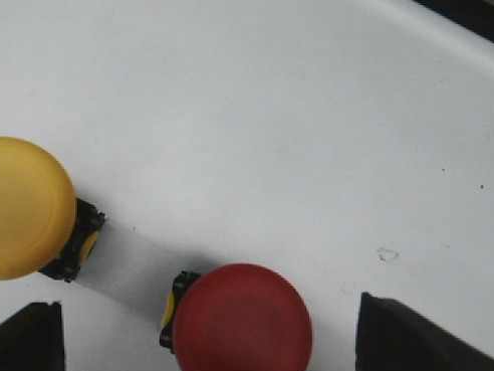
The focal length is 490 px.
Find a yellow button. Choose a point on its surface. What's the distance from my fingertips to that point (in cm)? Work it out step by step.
Where the fingertips would meet: pixel (207, 361), depth: about 11.6 cm
Yellow button: pixel (0, 206), depth: about 13.1 cm
Forward = object depth - fingertip depth = 13.1 - 11.6 = 1.5 cm
Right of the fingertips: about -5.5 cm
Down from the fingertips: about -3.7 cm
Straight-line distance = sqrt(forward^2 + right^2 + down^2) = sqrt(1.5^2 + (-5.5)^2 + (-3.7)^2) = 6.8 cm
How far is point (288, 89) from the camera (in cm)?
22.5
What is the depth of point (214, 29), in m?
0.23
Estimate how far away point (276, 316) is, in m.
0.14
